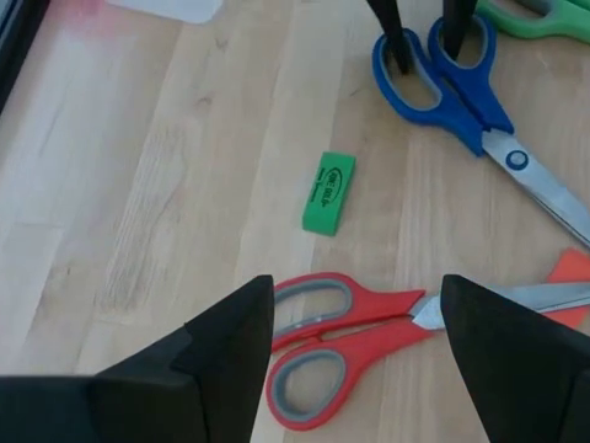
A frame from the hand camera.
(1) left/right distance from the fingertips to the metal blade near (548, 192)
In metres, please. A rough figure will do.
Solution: 0.10 m right.
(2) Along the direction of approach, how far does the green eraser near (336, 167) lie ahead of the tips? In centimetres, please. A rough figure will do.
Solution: 13 cm.
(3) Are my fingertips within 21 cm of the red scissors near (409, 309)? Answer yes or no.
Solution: Yes.
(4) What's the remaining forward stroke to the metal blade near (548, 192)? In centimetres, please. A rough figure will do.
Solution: 10 cm.
